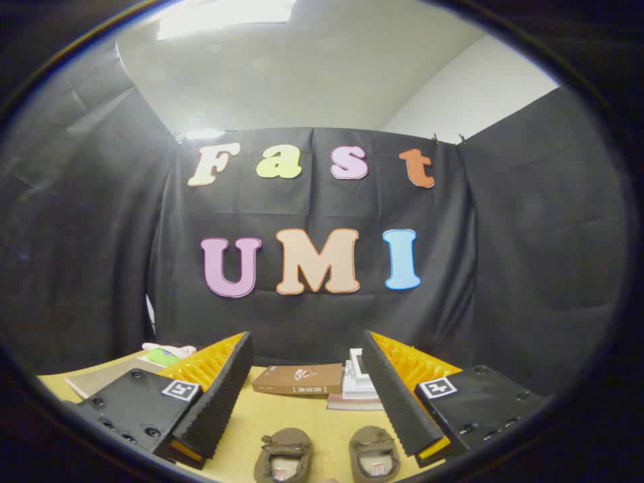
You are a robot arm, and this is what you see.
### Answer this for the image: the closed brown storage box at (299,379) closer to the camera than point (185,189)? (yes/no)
yes

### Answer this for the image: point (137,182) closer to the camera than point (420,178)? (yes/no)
yes

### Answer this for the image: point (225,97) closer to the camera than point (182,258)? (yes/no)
no

